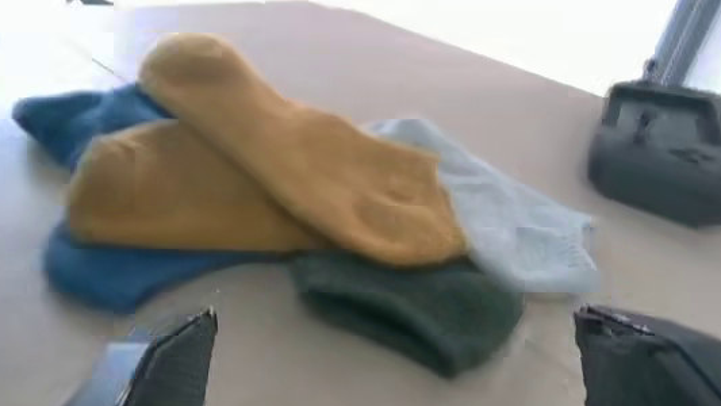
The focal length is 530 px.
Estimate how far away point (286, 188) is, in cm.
22.4
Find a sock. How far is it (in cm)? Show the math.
Location: (368, 192)
Endpoints: (142, 67), (465, 245)
Span in pixels = √((465 - 142)² + (245 - 67)²) = 369 px
Actual span ≈ 17.4 cm
Distance from the camera = focal length · actual span / span in pixels = 530 · 17.4 / 369 = 25.0 cm
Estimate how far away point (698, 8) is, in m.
0.584
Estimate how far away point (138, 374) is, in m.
0.070
